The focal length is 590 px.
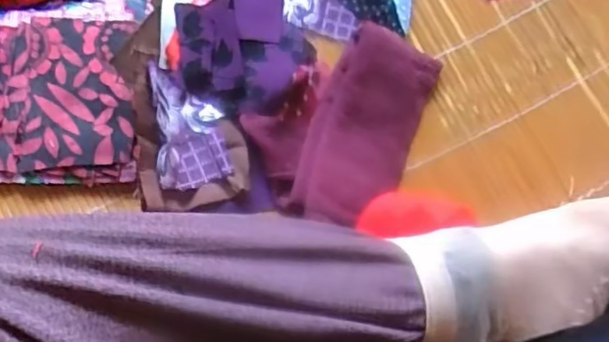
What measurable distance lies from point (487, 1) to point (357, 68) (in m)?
0.128

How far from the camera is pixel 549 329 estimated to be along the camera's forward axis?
38.4 cm

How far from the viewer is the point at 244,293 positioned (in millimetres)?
292

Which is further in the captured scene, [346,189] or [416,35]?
[416,35]

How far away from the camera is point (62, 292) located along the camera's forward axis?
0.237 m

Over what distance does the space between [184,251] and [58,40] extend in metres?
0.186

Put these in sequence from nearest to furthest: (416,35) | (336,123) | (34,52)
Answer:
(34,52) < (336,123) < (416,35)

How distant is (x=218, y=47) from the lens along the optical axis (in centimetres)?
40.7

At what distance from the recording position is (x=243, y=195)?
39.7 cm

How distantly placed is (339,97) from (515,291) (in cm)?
16.6

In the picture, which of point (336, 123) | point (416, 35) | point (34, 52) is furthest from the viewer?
point (416, 35)

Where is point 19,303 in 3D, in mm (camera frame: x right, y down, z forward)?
(-115, 54, 224)

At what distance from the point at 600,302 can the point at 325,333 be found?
0.185 meters

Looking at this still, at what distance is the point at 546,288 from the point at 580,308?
2.5 cm

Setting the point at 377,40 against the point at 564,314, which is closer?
the point at 564,314

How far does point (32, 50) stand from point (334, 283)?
0.809 ft

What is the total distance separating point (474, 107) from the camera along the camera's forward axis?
0.461 meters

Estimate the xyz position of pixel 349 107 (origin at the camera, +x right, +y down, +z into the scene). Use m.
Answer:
(0.029, -0.043, 0.422)

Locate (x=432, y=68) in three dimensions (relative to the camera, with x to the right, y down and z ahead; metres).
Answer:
(0.089, -0.073, 0.450)

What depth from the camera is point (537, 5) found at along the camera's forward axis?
0.484m

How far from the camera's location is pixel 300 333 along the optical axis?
0.981ft

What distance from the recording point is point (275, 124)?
41.3cm

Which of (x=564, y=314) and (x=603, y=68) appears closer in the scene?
(x=564, y=314)
